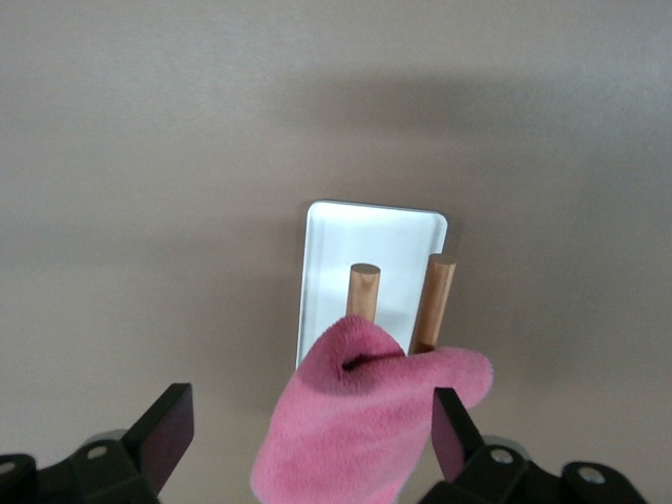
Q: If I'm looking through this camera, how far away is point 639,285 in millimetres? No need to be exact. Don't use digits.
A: three hundred thirty-four millimetres
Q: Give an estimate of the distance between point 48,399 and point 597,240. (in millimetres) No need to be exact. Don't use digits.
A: five hundred one millimetres
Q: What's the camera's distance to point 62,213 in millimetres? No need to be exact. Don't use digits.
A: three hundred nine millimetres
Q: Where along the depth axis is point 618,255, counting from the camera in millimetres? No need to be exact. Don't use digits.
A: three hundred twenty-four millimetres
